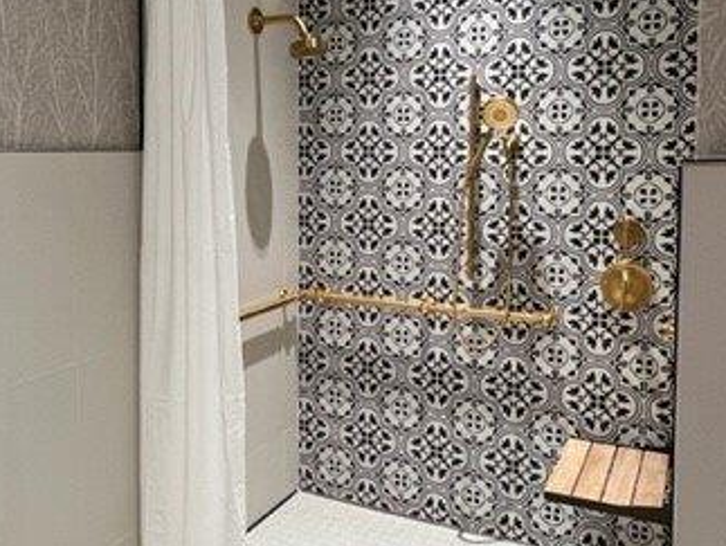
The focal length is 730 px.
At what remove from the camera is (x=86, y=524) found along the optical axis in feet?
6.08

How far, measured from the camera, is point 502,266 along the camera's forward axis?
254 cm

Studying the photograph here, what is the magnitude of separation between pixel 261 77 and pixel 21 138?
111 cm

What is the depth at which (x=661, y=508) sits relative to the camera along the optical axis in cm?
197

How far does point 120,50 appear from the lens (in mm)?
1790

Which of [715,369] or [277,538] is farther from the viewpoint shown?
[277,538]

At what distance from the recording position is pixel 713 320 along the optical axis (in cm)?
86

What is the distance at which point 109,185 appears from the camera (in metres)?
1.80

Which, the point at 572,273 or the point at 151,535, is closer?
the point at 151,535

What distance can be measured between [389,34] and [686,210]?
6.19ft

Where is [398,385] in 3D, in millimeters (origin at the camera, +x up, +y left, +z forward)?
(-400, -122, 2762)

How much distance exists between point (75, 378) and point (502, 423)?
4.84ft

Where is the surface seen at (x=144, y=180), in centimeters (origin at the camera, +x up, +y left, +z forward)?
(24, 57, 185)

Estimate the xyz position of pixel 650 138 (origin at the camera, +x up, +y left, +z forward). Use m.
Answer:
(0.42, -0.88, 2.28)

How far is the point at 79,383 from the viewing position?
1.78 meters

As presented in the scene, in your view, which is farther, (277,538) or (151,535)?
(277,538)

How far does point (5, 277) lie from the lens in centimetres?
154

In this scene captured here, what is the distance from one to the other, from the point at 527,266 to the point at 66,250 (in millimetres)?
1494

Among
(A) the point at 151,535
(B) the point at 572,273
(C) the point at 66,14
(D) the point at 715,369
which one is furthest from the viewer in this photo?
(B) the point at 572,273

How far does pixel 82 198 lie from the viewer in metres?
1.72

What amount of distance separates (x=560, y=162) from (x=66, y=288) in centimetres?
157

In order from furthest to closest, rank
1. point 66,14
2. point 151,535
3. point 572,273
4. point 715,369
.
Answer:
point 572,273
point 151,535
point 66,14
point 715,369

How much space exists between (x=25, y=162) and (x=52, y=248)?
0.21 m
